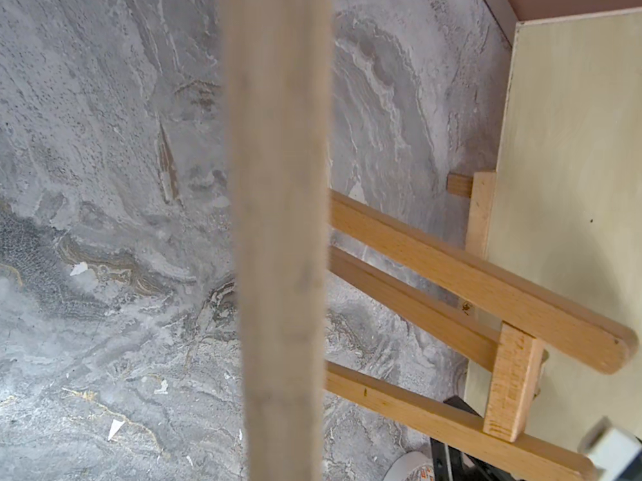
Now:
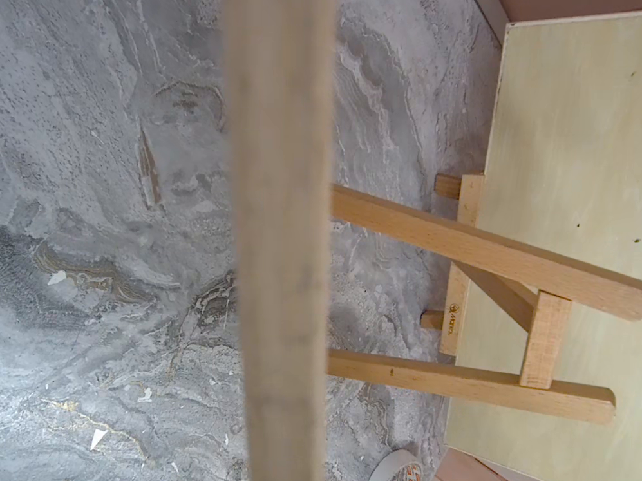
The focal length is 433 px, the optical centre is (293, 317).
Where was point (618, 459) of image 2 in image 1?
hidden
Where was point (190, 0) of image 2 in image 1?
[208, 2]
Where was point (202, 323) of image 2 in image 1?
[217, 317]
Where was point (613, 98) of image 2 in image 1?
[624, 92]
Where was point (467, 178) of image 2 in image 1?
[478, 176]
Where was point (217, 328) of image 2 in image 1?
[232, 322]
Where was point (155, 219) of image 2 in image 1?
[173, 214]
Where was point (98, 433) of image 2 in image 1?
[115, 424]
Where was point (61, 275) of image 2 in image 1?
[83, 266]
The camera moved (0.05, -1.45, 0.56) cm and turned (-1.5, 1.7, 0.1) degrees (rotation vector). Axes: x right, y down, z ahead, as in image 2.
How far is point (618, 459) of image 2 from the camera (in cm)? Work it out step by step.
Match in image 1: hidden, so can't triangulate
Depth by eye ≈ 45.0 cm
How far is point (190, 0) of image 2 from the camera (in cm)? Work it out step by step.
Match in image 1: (208, 2)
Lens distortion: small, but non-square pixels can throw off triangulation
Depth by eye ≈ 28.4 cm
